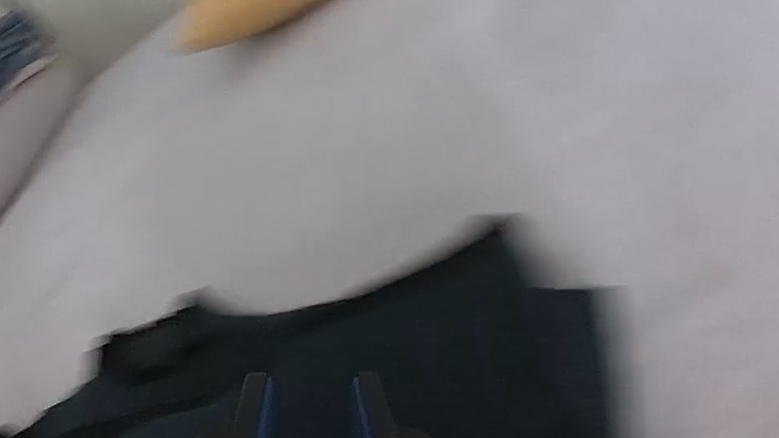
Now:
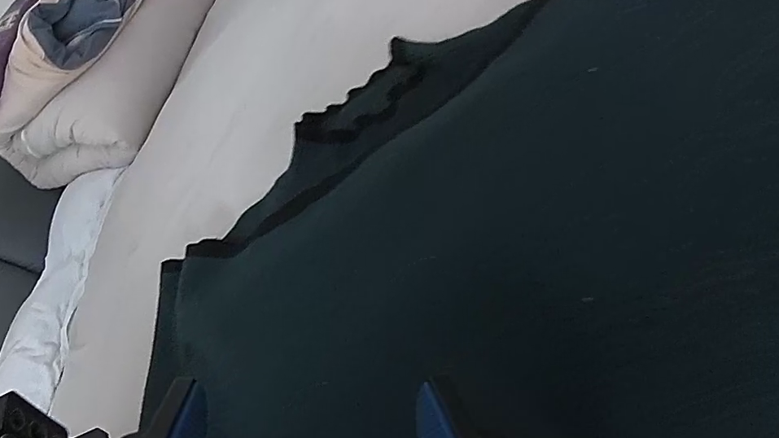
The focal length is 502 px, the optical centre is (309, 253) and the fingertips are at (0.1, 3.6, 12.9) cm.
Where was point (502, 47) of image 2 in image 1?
[289, 336]
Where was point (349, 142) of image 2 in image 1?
[139, 385]
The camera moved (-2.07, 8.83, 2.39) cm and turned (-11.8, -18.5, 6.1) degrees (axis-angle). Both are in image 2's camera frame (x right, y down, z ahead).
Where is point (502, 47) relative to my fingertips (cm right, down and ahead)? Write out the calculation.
Match in image 1: (289, 336)
Lens distortion: too large to triangulate
Depth ≈ 19.5 cm
Right of the camera ≈ 8.5 cm
Down from the camera ≈ -9.0 cm
From the fingertips = (right, down, depth) - fingertips = (8.5, -9.0, 19.5) - (0.1, 3.6, 12.9) = (8.4, -12.6, 6.6) cm
Is that point where the fingertips would close? no
